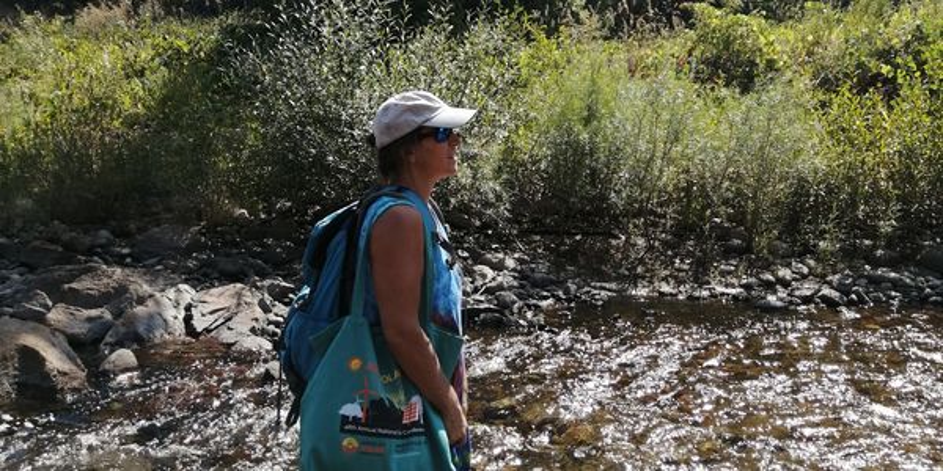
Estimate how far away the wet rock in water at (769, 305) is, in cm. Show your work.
Endpoints: (754, 303), (788, 306)
Actual size ~ 31.9 cm
Apparent size = sqrt((788 - 754)**2 + (306 - 303)**2) = 34 px
Focal length ~ 890 px
Depth = focal length * actual size / apparent size = 890 * 31.9 / 34 = 835.0 cm
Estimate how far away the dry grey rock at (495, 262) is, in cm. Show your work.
Endpoints: (478, 258), (517, 266)
Actual size ~ 39.7 cm
Apparent size = sqrt((517 - 478)**2 + (266 - 258)**2) = 40 px
Depth = focal length * actual size / apparent size = 890 * 39.7 / 40 = 883.3 cm
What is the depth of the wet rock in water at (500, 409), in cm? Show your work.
Endpoints: (482, 416), (518, 407)
Actual size ~ 24.5 cm
Apparent size = sqrt((518 - 482)**2 + (416 - 407)**2) = 37 px
Depth = focal length * actual size / apparent size = 890 * 24.5 / 37 = 589.3 cm
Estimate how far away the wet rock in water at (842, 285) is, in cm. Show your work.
Endpoints: (828, 283), (854, 283)
Actual size ~ 24.9 cm
Apparent size = 854 - 828 = 26 px
Depth = focal length * actual size / apparent size = 890 * 24.9 / 26 = 852.3 cm
